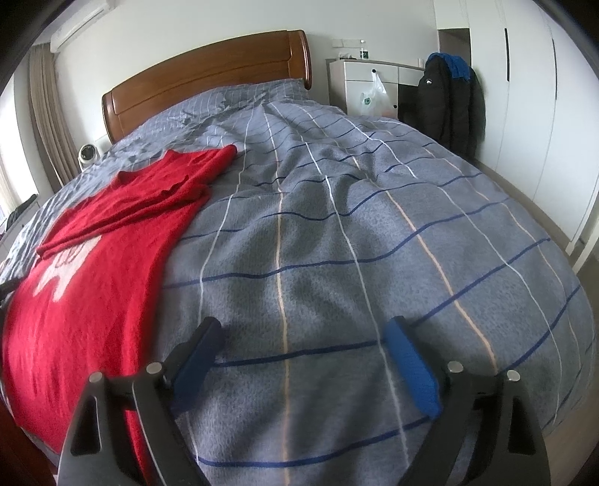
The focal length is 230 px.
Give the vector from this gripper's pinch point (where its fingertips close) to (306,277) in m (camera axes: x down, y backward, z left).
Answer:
(-0.025, -0.001, -0.001)

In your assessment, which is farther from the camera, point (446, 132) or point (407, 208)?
point (446, 132)

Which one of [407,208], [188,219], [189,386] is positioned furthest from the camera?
[188,219]

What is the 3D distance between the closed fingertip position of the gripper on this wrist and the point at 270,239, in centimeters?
5.7

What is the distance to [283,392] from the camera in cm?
8.5

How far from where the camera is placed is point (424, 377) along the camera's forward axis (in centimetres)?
6.4

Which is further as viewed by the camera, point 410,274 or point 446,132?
point 446,132

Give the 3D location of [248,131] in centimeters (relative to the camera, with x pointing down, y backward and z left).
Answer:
(-25.9, -41.9, 11.0)

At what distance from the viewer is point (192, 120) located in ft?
3.302

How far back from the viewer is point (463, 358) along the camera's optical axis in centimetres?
7.6

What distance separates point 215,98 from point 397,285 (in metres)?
1.470

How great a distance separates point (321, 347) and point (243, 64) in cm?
187.2

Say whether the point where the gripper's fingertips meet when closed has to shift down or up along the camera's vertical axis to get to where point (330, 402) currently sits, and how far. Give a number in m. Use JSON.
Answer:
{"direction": "down", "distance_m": 0.023}

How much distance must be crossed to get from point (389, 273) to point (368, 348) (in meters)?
0.050

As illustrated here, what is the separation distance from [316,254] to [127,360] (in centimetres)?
13.3

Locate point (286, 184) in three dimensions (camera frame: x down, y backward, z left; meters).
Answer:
(-0.075, -0.228, 0.016)

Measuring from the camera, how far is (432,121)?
1.188m

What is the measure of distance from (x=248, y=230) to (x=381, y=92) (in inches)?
61.63

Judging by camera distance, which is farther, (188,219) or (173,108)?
(173,108)

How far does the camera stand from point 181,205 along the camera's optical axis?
20.5 centimetres

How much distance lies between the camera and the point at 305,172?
0.234 meters

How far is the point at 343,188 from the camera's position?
20.0cm

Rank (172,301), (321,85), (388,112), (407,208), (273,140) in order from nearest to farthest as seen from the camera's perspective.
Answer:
(172,301) < (407,208) < (273,140) < (388,112) < (321,85)

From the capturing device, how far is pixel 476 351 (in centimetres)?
7.5

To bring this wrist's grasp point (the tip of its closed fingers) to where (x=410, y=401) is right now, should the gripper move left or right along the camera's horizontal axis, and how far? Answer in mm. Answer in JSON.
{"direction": "right", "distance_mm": 42}

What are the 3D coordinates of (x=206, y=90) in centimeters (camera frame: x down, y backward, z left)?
(-121.4, -125.3, 69.8)

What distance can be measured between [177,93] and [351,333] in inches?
75.67
